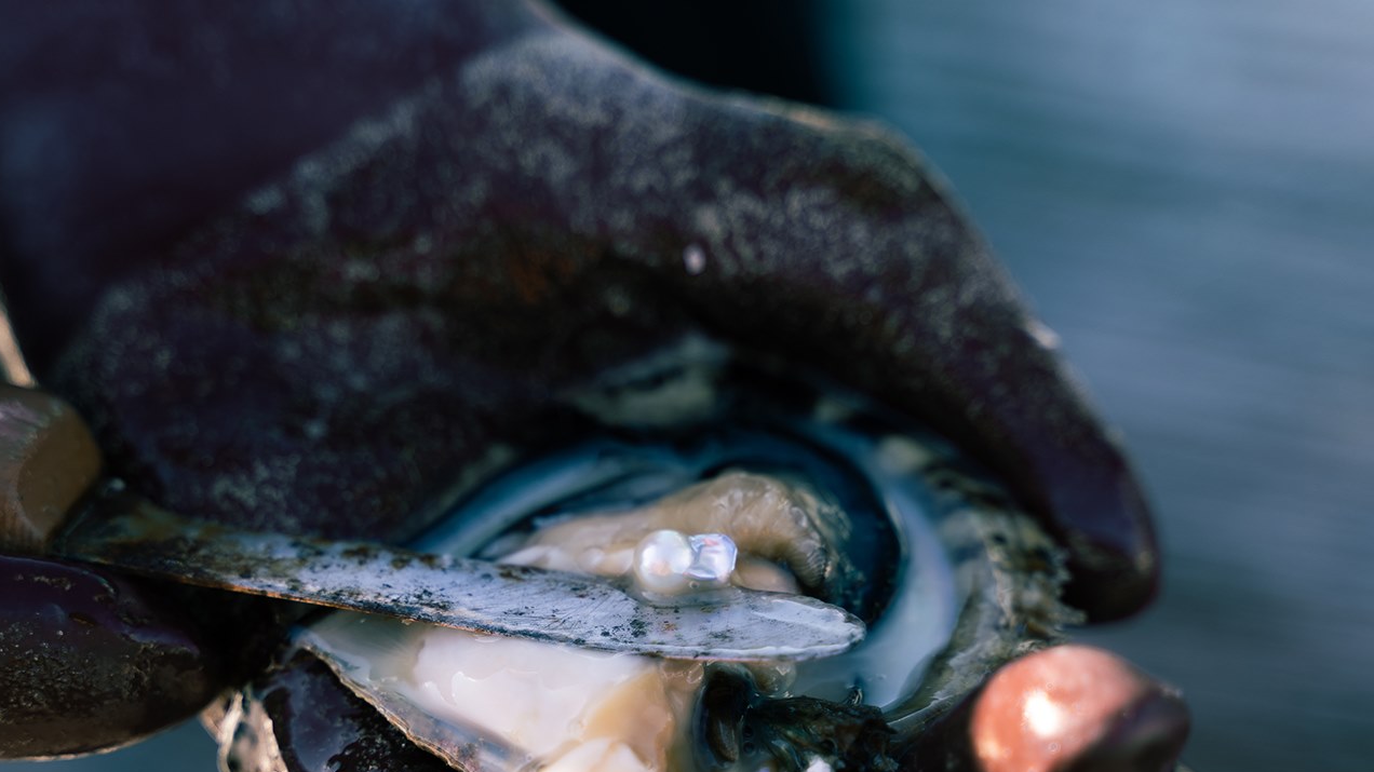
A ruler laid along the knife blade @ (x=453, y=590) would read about nine centimetres.
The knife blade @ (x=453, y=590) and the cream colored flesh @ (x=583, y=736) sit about three centimetres from each other.
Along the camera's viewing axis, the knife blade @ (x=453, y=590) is eighteen centimetres out.
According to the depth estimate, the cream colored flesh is seventeen centimetres from the camera.
